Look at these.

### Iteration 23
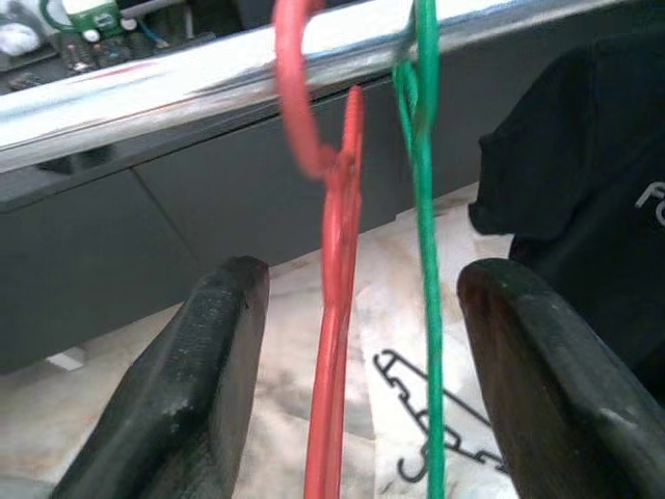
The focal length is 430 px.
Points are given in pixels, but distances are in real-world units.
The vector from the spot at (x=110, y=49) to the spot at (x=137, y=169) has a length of eleven inches.
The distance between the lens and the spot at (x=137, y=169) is twenty-one inches.

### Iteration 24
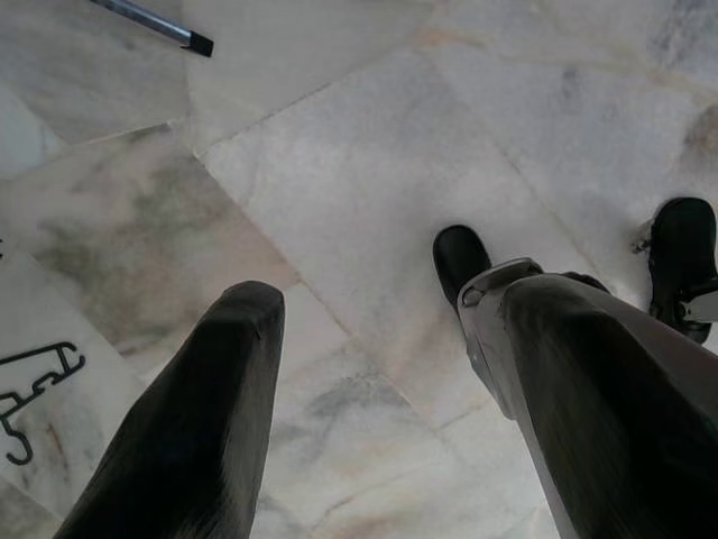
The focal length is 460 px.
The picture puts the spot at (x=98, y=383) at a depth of twenty-eight inches.
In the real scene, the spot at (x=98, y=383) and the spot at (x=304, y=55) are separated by twenty-three inches, point to point.
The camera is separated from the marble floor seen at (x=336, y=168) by twenty-four inches.

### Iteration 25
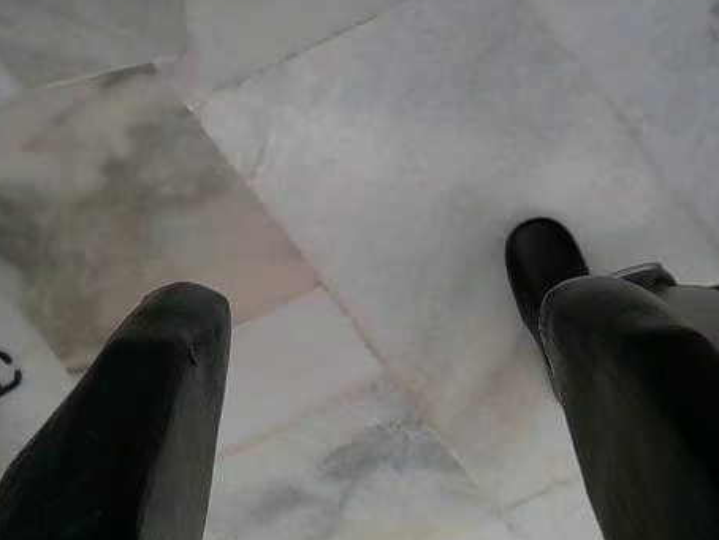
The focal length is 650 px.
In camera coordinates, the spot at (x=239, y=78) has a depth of twenty-five inches.
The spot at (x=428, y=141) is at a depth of twenty-four inches.
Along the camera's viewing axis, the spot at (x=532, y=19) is twenty-three inches out.

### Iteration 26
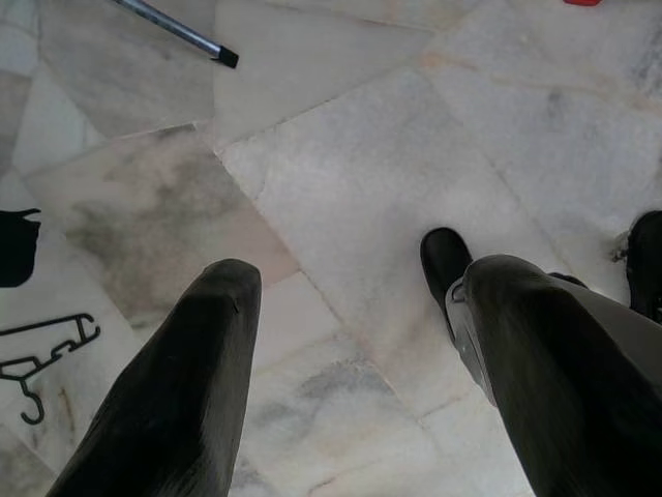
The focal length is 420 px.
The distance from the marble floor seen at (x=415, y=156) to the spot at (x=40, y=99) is twenty-five inches.
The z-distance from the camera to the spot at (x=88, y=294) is twenty-eight inches.
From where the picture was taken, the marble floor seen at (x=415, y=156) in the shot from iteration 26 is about twenty-four inches away.
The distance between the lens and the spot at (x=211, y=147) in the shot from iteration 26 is twenty-six inches.

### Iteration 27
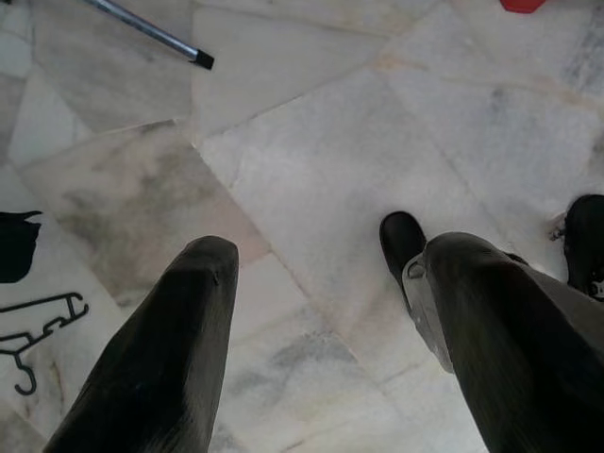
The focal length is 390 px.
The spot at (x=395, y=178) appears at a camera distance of twenty-five inches.
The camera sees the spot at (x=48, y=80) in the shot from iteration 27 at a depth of twenty-seven inches.
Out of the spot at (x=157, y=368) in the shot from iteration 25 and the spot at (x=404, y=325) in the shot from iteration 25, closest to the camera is the spot at (x=157, y=368) in the shot from iteration 25.
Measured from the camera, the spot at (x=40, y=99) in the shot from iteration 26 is twenty-seven inches away.
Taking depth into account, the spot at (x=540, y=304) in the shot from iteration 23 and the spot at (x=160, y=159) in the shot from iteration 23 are twenty-one inches apart.
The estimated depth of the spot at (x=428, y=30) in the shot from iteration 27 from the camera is twenty-four inches.
